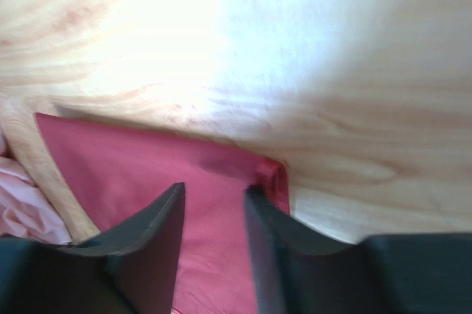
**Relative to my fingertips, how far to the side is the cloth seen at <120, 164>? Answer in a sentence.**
The left-right offset of the cloth seen at <120, 164> with respect to the end effector is 7.4 cm to the left.

